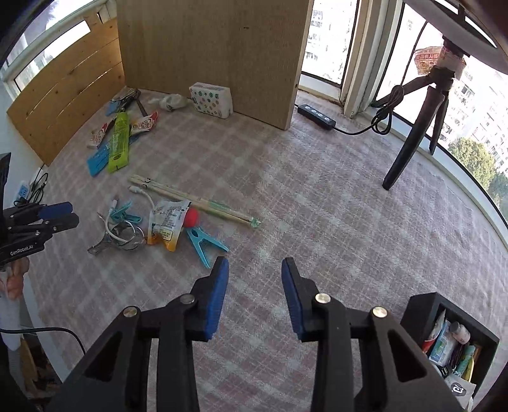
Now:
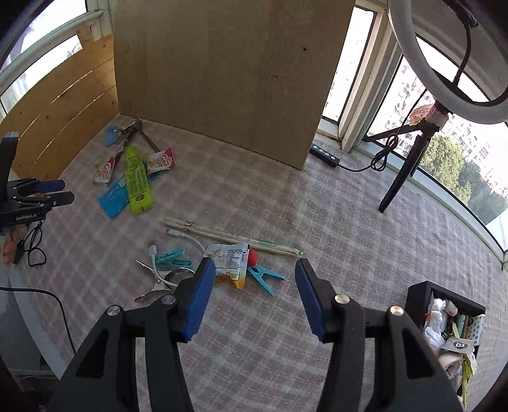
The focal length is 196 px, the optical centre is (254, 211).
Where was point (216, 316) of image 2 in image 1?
[150, 280]
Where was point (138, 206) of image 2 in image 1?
[113, 165]
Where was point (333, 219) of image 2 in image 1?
[313, 188]
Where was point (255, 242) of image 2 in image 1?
[205, 202]
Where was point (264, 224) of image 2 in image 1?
[223, 184]
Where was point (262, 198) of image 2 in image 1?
[228, 157]
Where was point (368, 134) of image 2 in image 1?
[377, 98]
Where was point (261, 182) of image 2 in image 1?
[233, 141]
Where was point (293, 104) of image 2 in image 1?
[266, 53]
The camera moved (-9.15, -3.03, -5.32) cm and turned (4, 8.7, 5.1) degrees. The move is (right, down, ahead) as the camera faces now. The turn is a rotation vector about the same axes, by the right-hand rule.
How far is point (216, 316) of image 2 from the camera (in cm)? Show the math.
In image 1: (150, 280)
Lens distortion: too large to triangulate
Estimated depth ≈ 21.9 cm
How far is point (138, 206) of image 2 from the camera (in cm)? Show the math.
In image 1: (113, 165)
Lens distortion: too large to triangulate
Estimated depth ≈ 28.0 cm
